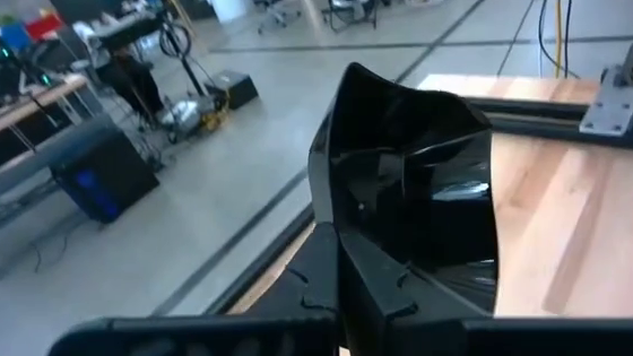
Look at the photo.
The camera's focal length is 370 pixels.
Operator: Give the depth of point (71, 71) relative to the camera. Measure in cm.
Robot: I'd say 263.4 cm.
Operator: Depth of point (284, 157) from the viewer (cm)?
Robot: 240.1 cm or so.
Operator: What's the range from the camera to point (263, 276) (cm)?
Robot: Looks like 52.0 cm.
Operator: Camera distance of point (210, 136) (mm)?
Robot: 3030 mm from the camera.
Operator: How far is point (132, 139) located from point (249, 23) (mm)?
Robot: 3142 mm or so.
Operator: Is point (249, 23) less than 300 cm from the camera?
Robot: nope
